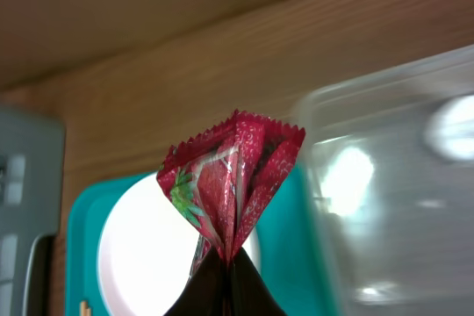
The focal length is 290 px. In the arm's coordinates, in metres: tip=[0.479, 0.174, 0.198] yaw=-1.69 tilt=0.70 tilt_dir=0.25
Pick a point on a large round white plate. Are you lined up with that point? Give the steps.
Large round white plate: pixel (145, 254)
Spot straight below the gripper: (284, 235)
Gap right in the image ≈ -0.153 m
Gap up in the image ≈ -0.025 m
Image right, in the arm's axes = (cos(yaw), sin(yaw)) = (cos(-1.69), sin(-1.69)) = (-0.119, -0.993)
Image up, in the arm's axes = (-sin(yaw), cos(yaw)) = (0.993, -0.119)
Move = gap right × image right + gap up × image up = -0.153 × (-0.119, -0.993) + (-0.025) × (0.993, -0.119) = (-0.007, 0.155) m
New position = tip + move = (0.479, 0.174) + (-0.007, 0.155) = (0.472, 0.329) m
Length of the move = √((-0.007)² + 0.155²) = 0.155 m
Lined up (within 0.02 m)? 0.155 ≥ 0.02, so no
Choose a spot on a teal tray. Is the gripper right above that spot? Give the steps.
Teal tray: pixel (293, 268)
Spot straight below the gripper: (284, 235)
Gap right in the image ≈ 0.008 m
Gap up in the image ≈ -0.030 m
Image right, in the arm's axes = (cos(yaw), sin(yaw)) = (cos(-1.69), sin(-1.69)) = (-0.119, -0.993)
Image up, in the arm's axes = (-sin(yaw), cos(yaw)) = (0.993, -0.119)
Move = gap right × image right + gap up × image up = 0.008 × (-0.119, -0.993) + (-0.030) × (0.993, -0.119) = (-0.031, -0.004) m
New position = tip + move = (0.479, 0.174) + (-0.031, -0.004) = (0.448, 0.170) m
Length of the move = √((-0.031)² + (-0.004)²) = 0.031 m
Lined up (within 0.02 m)? 0.031 ≥ 0.02, so no
